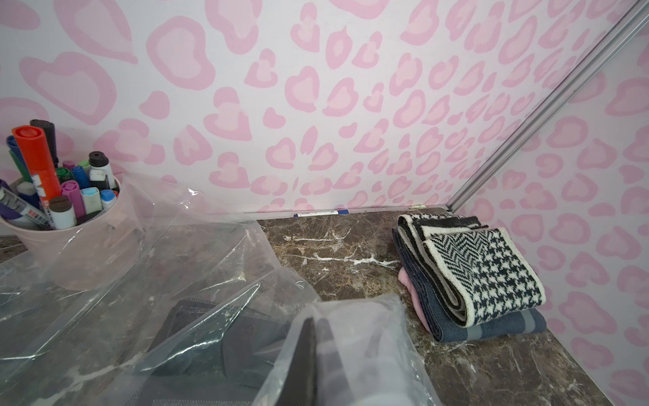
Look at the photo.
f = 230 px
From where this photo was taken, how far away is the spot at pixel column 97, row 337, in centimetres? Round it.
26 centimetres.

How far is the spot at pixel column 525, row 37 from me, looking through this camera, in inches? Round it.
17 inches.

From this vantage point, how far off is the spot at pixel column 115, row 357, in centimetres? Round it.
26 centimetres.

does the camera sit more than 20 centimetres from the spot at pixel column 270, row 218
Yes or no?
Yes.

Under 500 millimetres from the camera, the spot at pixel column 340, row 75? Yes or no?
Yes.

